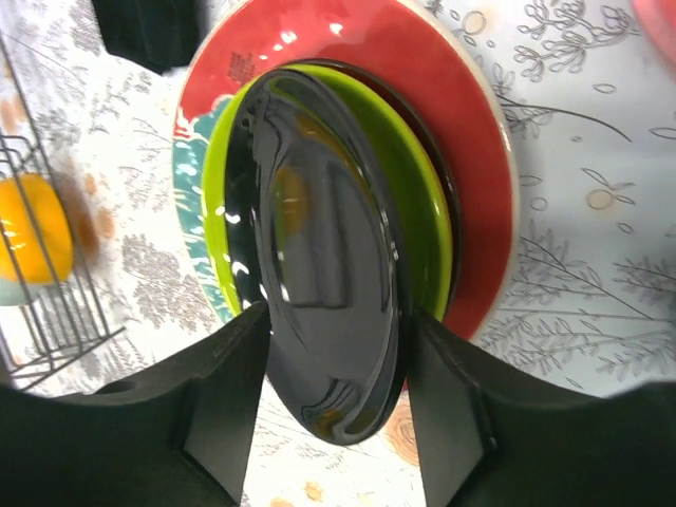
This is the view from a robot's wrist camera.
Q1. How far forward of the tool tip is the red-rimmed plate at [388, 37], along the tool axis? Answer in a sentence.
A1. The forward offset of the red-rimmed plate at [388, 37] from the gripper's fingertips along the tool axis is 0.096 meters.

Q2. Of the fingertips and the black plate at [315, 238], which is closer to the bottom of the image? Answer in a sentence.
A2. The fingertips are nearer the bottom of the image than the black plate at [315, 238].

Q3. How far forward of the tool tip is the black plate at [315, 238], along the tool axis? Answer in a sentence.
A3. The forward offset of the black plate at [315, 238] from the gripper's fingertips along the tool axis is 0.024 meters.

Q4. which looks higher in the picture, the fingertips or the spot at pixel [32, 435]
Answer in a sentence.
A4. In the picture, the fingertips appear higher than the spot at pixel [32, 435].

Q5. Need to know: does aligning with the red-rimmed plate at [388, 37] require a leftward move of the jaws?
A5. no

